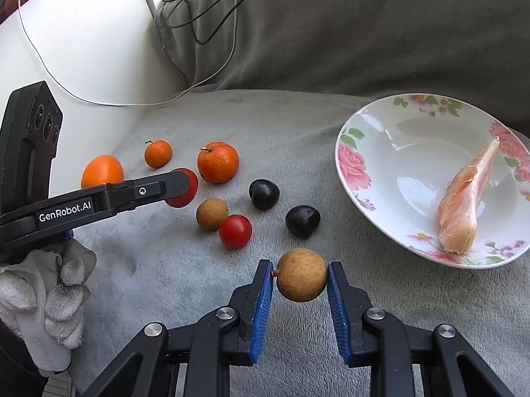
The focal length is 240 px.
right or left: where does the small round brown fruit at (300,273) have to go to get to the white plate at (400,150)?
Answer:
right
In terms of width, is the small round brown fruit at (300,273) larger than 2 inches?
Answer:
nope
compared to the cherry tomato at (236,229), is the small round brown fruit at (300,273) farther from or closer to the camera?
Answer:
closer
